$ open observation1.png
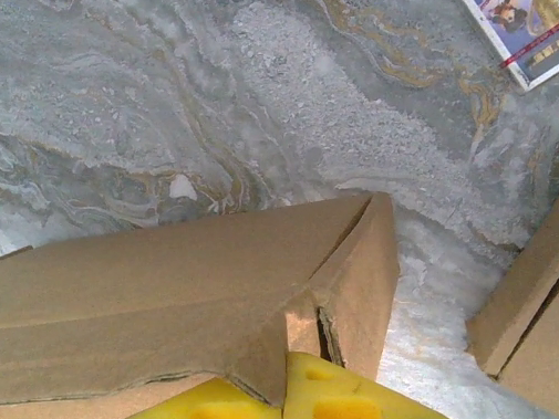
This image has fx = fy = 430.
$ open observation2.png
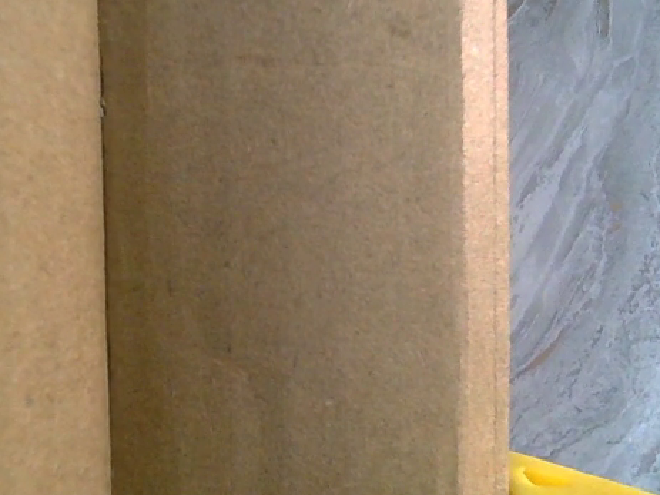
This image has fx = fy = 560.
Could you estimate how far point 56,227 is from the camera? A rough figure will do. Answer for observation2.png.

5 centimeters

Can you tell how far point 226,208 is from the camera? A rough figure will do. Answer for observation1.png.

30 centimeters

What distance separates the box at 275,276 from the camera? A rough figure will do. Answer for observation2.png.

6 centimeters

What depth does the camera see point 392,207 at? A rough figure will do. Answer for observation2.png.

6 centimeters

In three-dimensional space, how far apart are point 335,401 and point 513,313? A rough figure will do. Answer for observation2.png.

18 centimeters

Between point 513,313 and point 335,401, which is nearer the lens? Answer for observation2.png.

point 335,401

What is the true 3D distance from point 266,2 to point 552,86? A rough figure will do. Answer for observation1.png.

17 centimeters

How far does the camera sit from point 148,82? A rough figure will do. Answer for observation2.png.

6 centimeters

